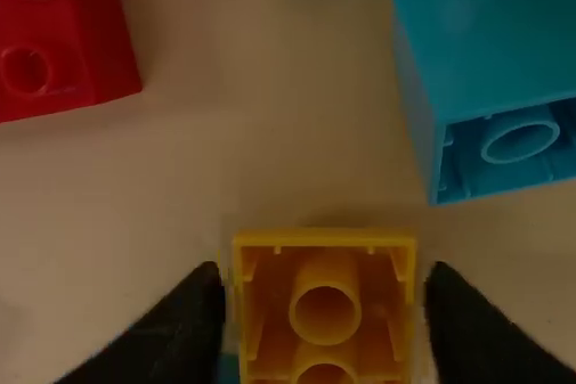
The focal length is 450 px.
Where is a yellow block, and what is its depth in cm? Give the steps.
Pixel: (325, 239)
Endpoints: (233, 311), (413, 311)
Size in the image = 413 − 233 = 180 px
Real size ≈ 3.4 cm
Depth = focal length × real size / size in the image = 450 × 3.4 / 180 = 8.5 cm
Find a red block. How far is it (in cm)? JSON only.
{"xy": [55, 19], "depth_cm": 7.7}
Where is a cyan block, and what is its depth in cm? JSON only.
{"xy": [522, 37], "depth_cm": 7.0}
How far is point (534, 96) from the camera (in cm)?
6.4
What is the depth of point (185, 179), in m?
0.10
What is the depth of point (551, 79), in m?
0.07
